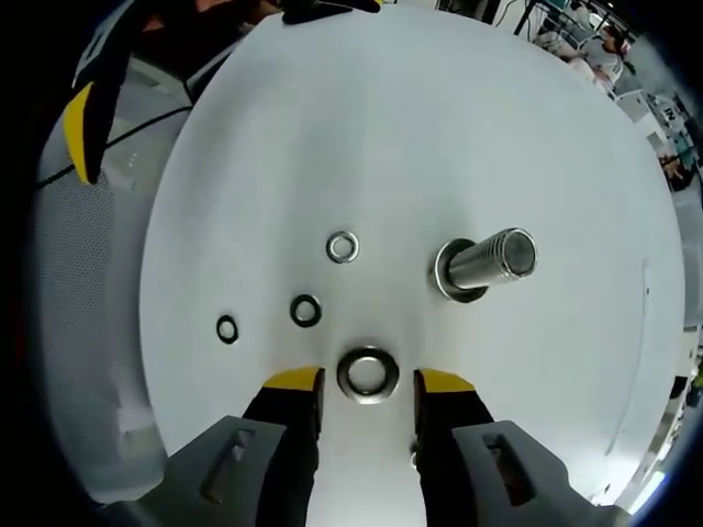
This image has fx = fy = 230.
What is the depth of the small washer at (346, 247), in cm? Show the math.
Physical span ≈ 1.9 cm
Endpoints: (326, 247), (358, 247)
Apparent span = 358 − 326 = 32 px
Distance from the camera = focal length × physical span ÷ apparent span = 230 × 1.9 ÷ 32 = 13.7 cm
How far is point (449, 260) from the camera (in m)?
0.117
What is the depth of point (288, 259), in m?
0.134
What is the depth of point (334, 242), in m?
0.135
